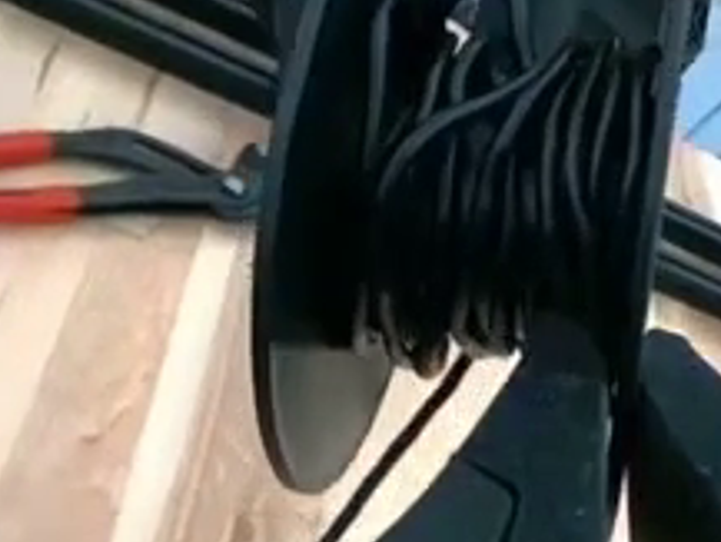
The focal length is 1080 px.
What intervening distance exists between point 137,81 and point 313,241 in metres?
0.475

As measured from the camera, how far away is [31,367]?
44.6 centimetres

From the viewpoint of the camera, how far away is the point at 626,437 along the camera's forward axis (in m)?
0.090

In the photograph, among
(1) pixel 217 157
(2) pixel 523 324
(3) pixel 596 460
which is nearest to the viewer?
(3) pixel 596 460

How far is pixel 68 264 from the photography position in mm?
484

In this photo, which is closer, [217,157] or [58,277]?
[58,277]

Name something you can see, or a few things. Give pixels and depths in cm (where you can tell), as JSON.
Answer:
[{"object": "wound cord", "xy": [576, 304]}, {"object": "spool", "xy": [317, 280], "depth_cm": 12.1}]

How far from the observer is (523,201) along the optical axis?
12.0 cm

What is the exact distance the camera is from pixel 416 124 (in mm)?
126

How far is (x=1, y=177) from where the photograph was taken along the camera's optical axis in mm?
495

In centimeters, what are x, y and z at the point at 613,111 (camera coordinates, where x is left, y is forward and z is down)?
(-2.9, 11.8, -1.8)

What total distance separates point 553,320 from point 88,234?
1.362 feet

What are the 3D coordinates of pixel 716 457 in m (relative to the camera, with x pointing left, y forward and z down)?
(-0.025, 0.075, 0.013)

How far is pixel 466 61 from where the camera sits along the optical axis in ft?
0.423

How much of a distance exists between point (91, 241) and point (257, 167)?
101 mm

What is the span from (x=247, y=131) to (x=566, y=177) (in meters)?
0.479

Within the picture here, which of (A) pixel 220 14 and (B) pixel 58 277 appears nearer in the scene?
(B) pixel 58 277

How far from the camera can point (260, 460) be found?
464 mm
